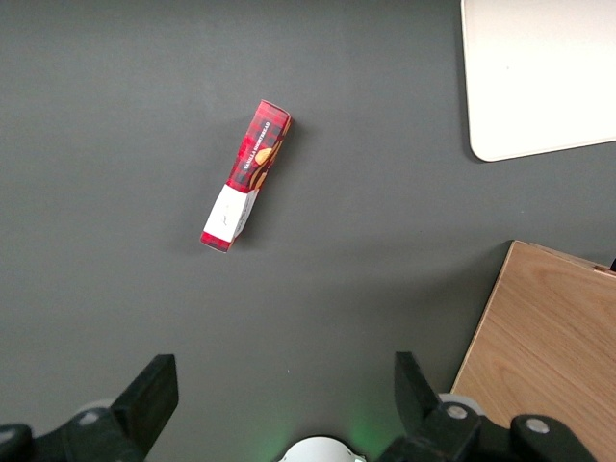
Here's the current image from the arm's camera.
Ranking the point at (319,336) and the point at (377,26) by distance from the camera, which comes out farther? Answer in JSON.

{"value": "point at (319,336)"}

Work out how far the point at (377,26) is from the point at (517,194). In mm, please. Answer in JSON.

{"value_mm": 346}

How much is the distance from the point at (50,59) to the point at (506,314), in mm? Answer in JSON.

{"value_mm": 797}

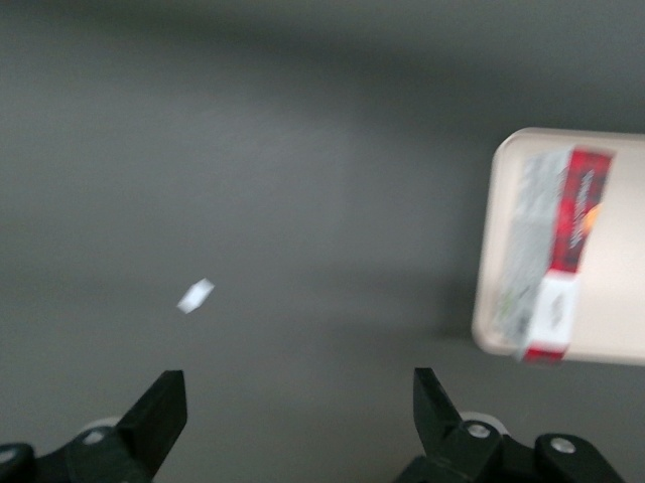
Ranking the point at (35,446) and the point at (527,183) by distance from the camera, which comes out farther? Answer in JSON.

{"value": "point at (35,446)"}

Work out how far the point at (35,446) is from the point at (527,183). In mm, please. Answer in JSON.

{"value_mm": 710}

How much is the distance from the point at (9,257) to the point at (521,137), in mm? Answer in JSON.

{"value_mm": 641}

